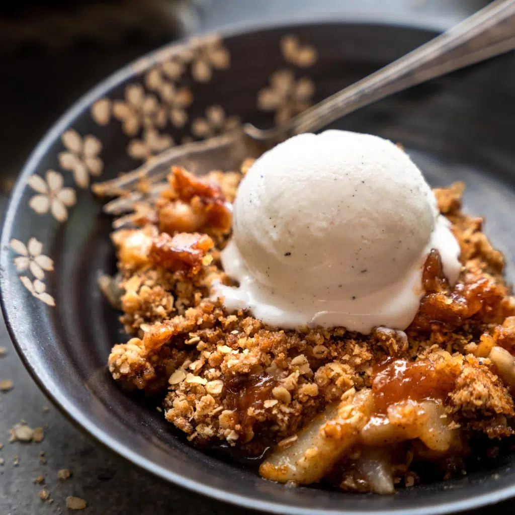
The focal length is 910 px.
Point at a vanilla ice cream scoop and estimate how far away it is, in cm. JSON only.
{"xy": [335, 235], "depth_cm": 22.7}
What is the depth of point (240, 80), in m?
0.291
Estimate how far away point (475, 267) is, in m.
0.241
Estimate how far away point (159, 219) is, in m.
0.253
